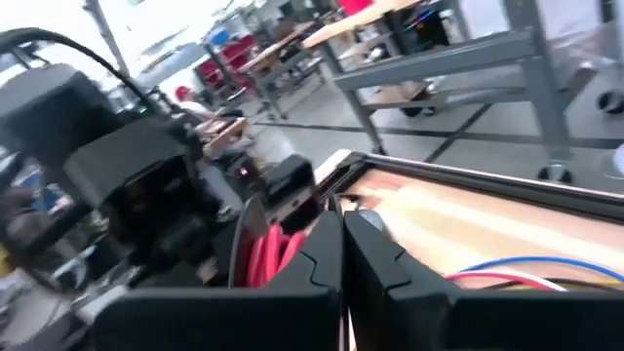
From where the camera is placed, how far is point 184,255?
17.0 cm

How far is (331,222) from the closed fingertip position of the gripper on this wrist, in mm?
16

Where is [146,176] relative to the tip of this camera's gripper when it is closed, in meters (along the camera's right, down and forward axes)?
(-0.090, -0.017, 0.043)

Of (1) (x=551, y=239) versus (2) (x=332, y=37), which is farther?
(2) (x=332, y=37)

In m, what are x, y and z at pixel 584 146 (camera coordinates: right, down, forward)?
(1.232, -0.118, 1.401)

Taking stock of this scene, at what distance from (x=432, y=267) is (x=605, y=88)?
6.141 ft

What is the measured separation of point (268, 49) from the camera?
190.69 inches

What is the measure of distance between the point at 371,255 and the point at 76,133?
0.605 feet

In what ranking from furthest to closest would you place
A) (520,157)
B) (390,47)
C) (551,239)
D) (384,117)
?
(384,117) > (390,47) > (520,157) > (551,239)

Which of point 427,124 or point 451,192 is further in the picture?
point 427,124

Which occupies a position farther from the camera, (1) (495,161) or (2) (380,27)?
(2) (380,27)

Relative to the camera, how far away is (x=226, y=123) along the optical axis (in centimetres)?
223.2

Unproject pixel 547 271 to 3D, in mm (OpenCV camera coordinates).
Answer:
(246, 102, 324)

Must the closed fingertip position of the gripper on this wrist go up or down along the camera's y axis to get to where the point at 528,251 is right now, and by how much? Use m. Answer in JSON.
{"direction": "down", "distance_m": 0.070}

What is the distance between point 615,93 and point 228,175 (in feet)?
7.812

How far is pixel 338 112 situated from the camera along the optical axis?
12.486ft

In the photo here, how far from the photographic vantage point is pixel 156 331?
0.034m

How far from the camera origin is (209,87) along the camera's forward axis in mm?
5020

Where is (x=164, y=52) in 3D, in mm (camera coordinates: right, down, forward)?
(-2210, -1825, 4722)

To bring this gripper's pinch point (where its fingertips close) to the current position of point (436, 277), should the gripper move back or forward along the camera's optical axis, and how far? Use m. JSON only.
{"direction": "back", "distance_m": 0.045}

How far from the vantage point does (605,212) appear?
0.330 metres

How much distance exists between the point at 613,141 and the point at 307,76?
4.567 meters

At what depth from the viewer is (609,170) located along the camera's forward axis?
124.3cm

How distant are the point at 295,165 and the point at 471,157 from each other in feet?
6.065

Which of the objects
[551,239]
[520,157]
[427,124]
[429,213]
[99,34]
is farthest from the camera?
[99,34]

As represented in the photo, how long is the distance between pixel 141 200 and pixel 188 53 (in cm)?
536.3

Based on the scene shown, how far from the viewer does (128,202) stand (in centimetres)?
15.5
